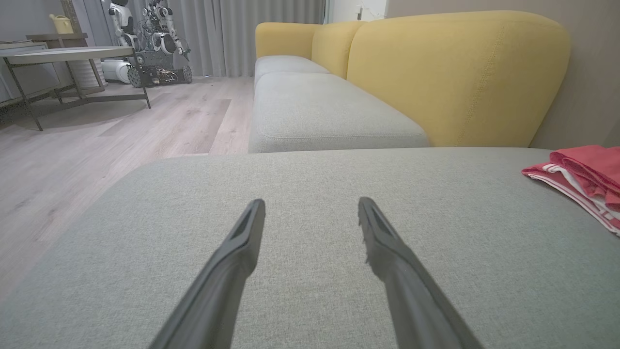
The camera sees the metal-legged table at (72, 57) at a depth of 1.39m.
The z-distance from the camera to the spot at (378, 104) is 0.89m.
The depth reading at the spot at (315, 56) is 2.44m.
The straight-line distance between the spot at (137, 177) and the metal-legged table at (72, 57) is 1.72m.
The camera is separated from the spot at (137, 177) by 0.40m.
